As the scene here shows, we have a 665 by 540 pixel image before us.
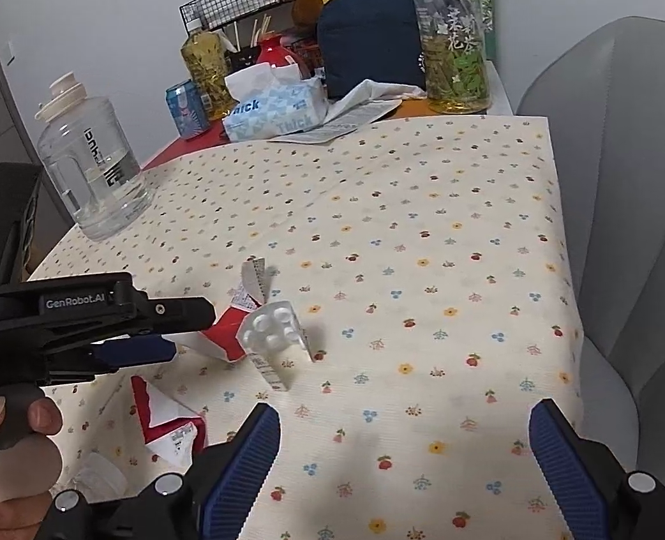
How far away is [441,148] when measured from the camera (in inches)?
15.28

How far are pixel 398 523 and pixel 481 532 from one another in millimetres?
37

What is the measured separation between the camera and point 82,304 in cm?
14.1

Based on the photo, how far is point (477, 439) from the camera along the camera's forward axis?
0.542 feet

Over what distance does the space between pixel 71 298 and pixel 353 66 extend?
0.54 m

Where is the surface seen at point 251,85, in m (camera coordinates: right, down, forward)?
(-0.127, -0.270, 0.526)

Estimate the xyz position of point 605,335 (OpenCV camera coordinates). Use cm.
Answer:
(38.9, 9.0, 45.8)

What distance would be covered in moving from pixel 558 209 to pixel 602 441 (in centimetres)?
31.2

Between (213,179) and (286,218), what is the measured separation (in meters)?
0.19

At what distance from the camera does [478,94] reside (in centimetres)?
45.3

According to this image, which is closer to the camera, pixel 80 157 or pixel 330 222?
pixel 330 222

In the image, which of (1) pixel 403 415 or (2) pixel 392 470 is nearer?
(2) pixel 392 470

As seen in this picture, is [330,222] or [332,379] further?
[330,222]

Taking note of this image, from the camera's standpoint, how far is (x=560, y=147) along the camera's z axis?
424 mm

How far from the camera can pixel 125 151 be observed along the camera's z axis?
0.47 meters

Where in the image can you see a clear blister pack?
(272, 335)

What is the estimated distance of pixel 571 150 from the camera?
1.368 feet

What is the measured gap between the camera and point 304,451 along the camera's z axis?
187 millimetres
